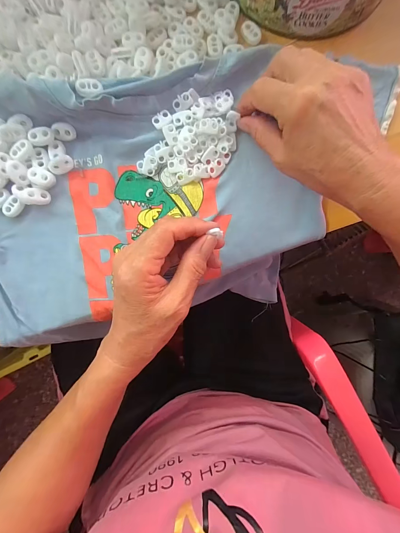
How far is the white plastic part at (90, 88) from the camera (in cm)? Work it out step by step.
Edges: (75, 88), (103, 88)
Physical span ≈ 2.4 cm
Span in pixels = 103 - 75 = 28 px
Focal length ≈ 260 px
Depth = focal length * physical span / span in pixels = 260 * 2.4 / 28 = 22.3 cm
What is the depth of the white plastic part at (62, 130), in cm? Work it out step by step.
Edges: (52, 130), (75, 130)
Physical span ≈ 2.2 cm
Span in pixels = 75 - 52 = 23 px
Depth = focal length * physical span / span in pixels = 260 * 2.2 / 23 = 24.9 cm
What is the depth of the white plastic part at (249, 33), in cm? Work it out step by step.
Edges: (250, 20), (250, 45)
Physical span ≈ 2.5 cm
Span in pixels = 45 - 20 = 25 px
Depth = focal length * physical span / span in pixels = 260 * 2.5 / 25 = 26.0 cm
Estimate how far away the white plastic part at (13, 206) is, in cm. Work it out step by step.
Edges: (18, 198), (6, 216)
Physical span ≈ 2.0 cm
Span in pixels = sqrt((18 - 6)^2 + (216 - 198)^2) = 22 px
Depth = focal length * physical span / span in pixels = 260 * 2.0 / 22 = 23.6 cm
